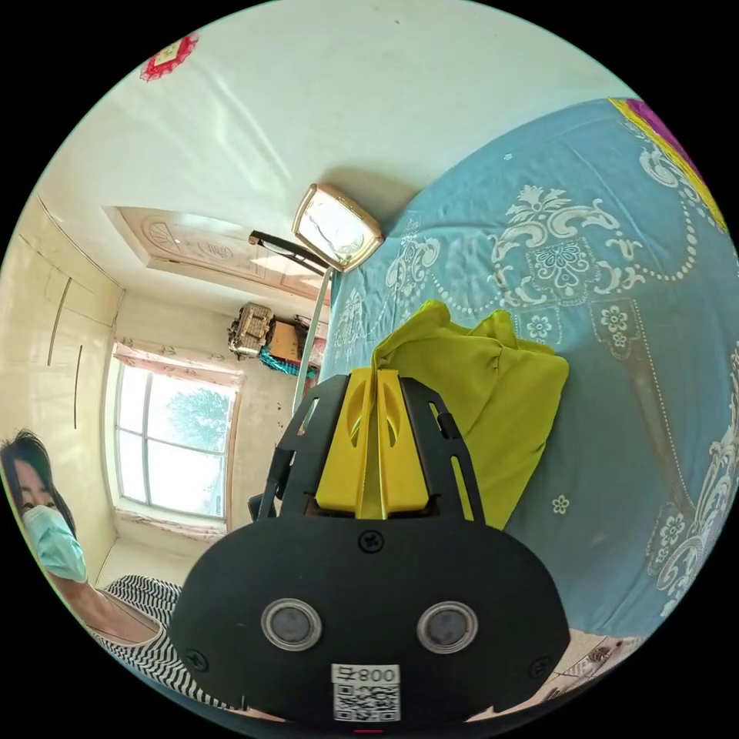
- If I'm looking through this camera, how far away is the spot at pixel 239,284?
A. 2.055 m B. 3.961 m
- A
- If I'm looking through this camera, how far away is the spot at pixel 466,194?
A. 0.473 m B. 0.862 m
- A
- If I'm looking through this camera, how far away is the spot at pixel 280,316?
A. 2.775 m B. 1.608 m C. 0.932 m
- A
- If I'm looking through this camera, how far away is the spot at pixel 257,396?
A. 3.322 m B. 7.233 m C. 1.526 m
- A
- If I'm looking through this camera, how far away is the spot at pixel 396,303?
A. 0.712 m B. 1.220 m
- A
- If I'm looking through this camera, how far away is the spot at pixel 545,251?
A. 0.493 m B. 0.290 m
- B
